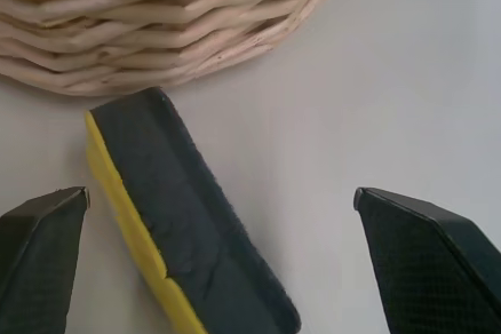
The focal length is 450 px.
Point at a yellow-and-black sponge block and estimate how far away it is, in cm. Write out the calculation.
Pixel: (185, 233)
Edges: (136, 261), (229, 205)
Apparent size = √((229 − 136)² + (261 − 205)²) = 109 px
Actual size ≈ 3.0 cm
Distance from the camera = focal length × actual size ÷ apparent size = 450 × 3.0 ÷ 109 = 12.4 cm
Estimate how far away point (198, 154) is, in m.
0.12
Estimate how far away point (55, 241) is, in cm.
7.9
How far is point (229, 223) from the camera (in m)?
0.12
